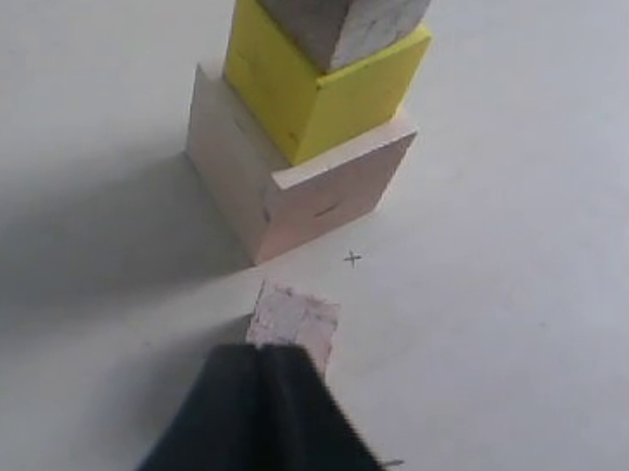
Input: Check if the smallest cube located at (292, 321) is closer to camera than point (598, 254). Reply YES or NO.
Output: YES
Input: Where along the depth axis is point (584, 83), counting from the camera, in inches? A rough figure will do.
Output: About 22in from the camera.
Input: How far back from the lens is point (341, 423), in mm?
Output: It's 96mm away.
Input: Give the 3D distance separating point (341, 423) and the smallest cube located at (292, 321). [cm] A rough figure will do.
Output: Looks like 29cm.
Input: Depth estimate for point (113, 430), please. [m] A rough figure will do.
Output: That's 0.39m.
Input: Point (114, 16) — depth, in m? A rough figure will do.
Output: It's 0.50m away.
